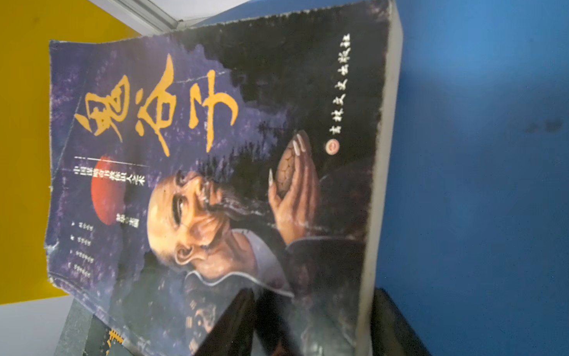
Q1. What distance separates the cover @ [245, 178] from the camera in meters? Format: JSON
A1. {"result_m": 0.103}

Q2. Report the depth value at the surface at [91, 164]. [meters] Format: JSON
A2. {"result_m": 0.165}

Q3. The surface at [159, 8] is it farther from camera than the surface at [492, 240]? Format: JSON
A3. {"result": true}

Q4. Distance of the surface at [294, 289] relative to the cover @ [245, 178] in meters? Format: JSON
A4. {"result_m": 0.041}

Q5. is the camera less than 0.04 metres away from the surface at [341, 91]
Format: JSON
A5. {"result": false}

